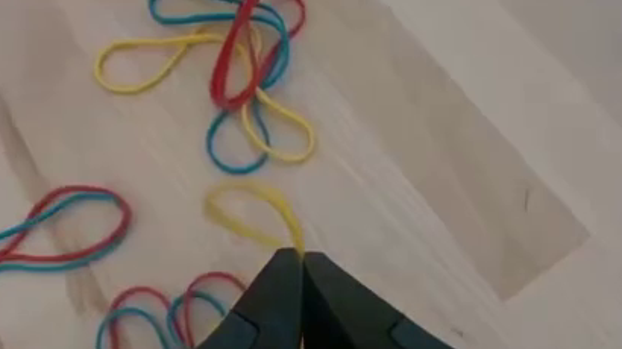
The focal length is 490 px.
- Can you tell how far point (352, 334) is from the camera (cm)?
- roughly 6.9 centimeters
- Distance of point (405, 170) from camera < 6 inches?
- no
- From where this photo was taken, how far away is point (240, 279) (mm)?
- roughly 207 millimeters
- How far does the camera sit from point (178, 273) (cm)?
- roughly 20.6 centimeters
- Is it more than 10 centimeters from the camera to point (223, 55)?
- yes
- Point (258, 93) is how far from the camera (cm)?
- roughly 22.9 centimeters
